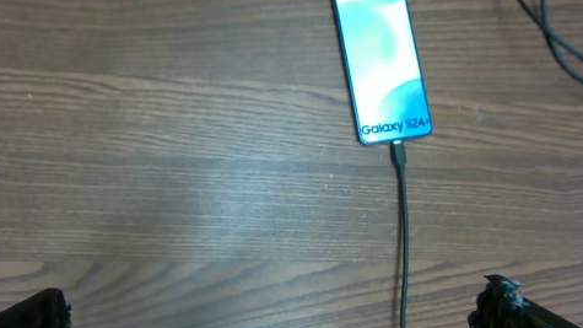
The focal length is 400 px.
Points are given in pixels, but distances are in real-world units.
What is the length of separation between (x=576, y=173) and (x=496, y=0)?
0.203 meters

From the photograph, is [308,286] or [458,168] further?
[458,168]

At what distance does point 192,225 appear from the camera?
13.50 inches

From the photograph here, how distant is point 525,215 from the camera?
0.420 meters

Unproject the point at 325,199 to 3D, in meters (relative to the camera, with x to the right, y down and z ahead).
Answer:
(0.031, 0.033, 0.374)

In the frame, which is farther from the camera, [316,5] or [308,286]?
[316,5]

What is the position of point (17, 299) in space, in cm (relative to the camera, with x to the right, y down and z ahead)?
(-22.3, 11.0, 30.5)

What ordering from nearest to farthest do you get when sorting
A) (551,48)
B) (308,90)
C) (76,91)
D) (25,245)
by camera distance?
(25,245), (76,91), (308,90), (551,48)

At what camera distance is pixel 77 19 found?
34.2 cm

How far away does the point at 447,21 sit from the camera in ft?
1.405

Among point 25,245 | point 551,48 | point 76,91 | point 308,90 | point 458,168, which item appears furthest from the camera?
point 551,48

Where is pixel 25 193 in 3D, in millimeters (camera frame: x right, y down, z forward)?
(-223, 25, 315)

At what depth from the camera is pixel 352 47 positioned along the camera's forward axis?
391 millimetres

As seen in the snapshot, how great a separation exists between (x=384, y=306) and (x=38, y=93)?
0.362 m

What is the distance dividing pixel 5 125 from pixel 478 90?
448 millimetres

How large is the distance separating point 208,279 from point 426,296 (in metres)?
0.206

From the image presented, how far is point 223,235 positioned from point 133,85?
6.12 inches

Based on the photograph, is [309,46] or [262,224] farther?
[309,46]

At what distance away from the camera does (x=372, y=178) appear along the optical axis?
38.7 centimetres

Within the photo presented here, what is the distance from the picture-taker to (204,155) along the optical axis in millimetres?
353

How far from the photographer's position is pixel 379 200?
0.386 m

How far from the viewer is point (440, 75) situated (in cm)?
41.8

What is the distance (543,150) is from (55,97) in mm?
479
